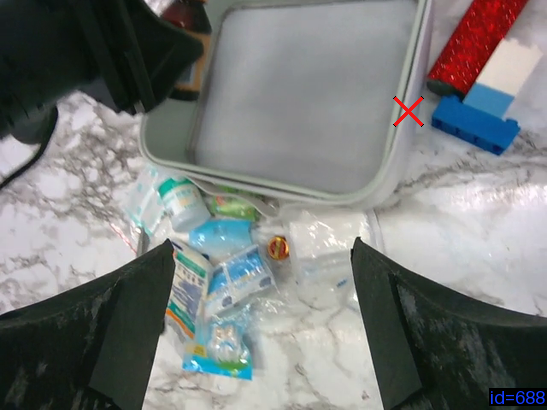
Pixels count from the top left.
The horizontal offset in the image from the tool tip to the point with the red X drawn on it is 11 cm to the right.
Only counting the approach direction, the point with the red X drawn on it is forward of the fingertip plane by 14 cm.
